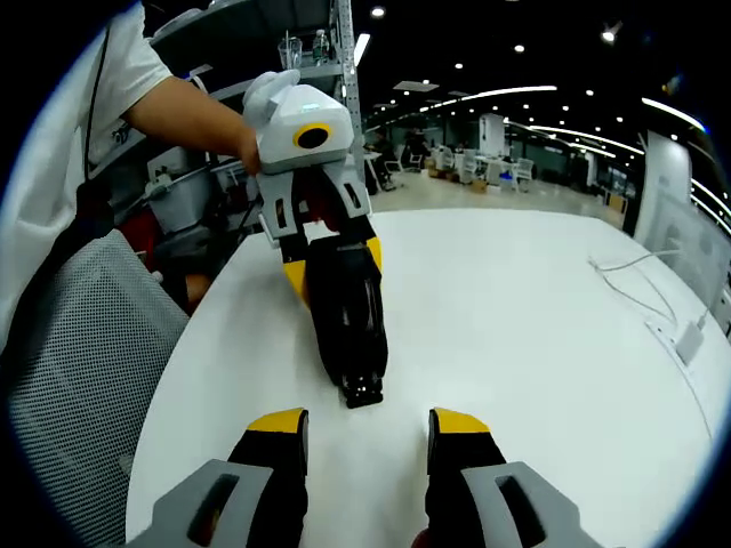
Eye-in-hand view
pixel (380, 437) vs pixel (458, 430) nearer: pixel (458, 430)
lens-to-pixel (384, 285) distance: 253 mm
distance camera to pixel (250, 271): 306 mm
